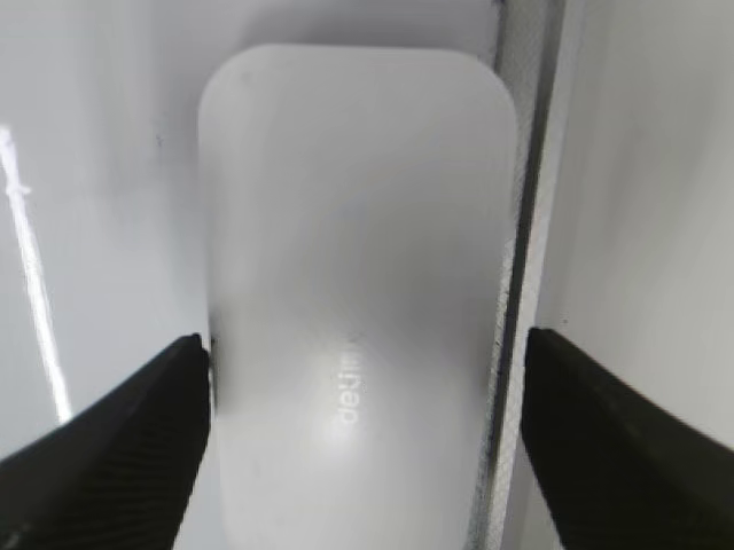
Estimate the camera's range to pixel (123, 23). Report lengths in cm. Return JSON.
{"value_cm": 13.5}
I'd like the distance from the camera to pixel (679, 440). Report lengths in cm. Return JSON.
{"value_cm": 7.9}
Give me the depth of pixel (273, 226). Report lengths in cm. Return JSON.
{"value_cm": 11.2}
Say the depth of pixel (177, 325). Report lengths in cm. Return JSON.
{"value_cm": 16.4}
Distance from pixel (273, 226) to pixel (123, 23)? Report lengths in cm. Return JSON.
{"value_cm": 6.7}
Which is further into the scene, pixel (110, 16) or pixel (95, 523)? Return JSON.
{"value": "pixel (110, 16)"}
Please estimate how far pixel (629, 320) lies from pixel (110, 16). Report lengths in cm. Return JSON.
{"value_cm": 15.7}
Is pixel (629, 320) more distant from the camera than 12 centimeters? Return JSON.
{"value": true}
